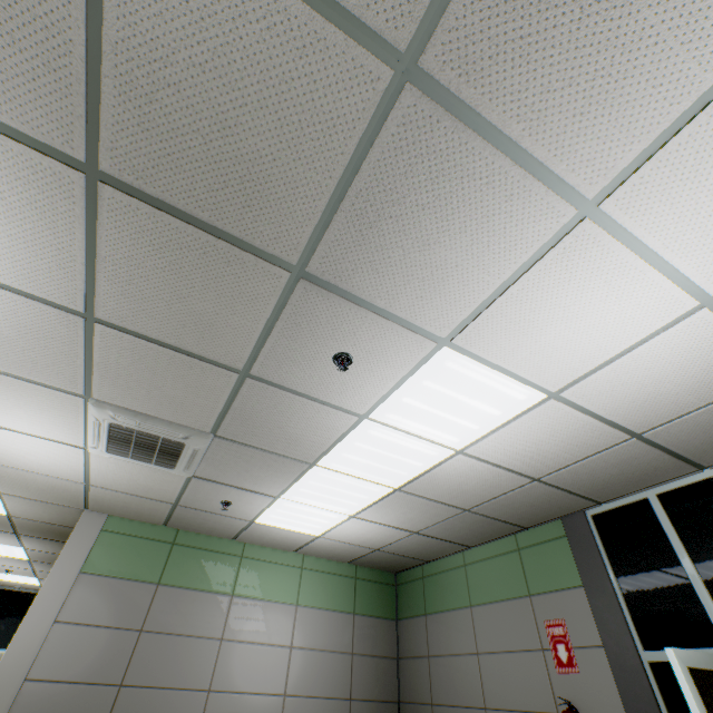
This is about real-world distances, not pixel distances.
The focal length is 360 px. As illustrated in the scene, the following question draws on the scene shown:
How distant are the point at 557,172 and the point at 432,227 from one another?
0.55 meters

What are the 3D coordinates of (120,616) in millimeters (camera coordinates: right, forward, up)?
(-2905, 4395, -3207)

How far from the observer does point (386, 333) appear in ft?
7.30

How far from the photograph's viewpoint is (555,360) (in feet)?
7.63

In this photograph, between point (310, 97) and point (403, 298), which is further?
point (403, 298)

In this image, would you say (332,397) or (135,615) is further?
(135,615)

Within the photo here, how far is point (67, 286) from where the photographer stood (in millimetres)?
2076

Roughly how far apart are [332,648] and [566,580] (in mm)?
3541

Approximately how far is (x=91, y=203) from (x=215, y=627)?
538 cm

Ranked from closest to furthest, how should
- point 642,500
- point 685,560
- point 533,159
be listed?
point 533,159, point 685,560, point 642,500

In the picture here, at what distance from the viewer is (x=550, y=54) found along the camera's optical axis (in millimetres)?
1237

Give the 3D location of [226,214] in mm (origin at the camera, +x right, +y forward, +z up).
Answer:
(-624, 1713, 682)

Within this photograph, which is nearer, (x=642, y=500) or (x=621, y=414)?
(x=621, y=414)

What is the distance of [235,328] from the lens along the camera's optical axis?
2.25 meters

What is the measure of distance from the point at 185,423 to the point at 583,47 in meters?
3.38

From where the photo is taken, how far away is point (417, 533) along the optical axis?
490 cm

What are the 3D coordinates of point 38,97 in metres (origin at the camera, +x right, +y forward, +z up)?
(-1.25, 1.40, 1.02)

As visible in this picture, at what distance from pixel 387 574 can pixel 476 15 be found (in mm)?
7256

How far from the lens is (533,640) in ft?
13.2

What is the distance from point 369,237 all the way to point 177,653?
5569 mm

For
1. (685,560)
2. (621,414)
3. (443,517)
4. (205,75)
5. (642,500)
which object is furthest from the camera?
(443,517)

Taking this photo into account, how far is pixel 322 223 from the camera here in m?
1.74

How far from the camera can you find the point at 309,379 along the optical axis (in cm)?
258
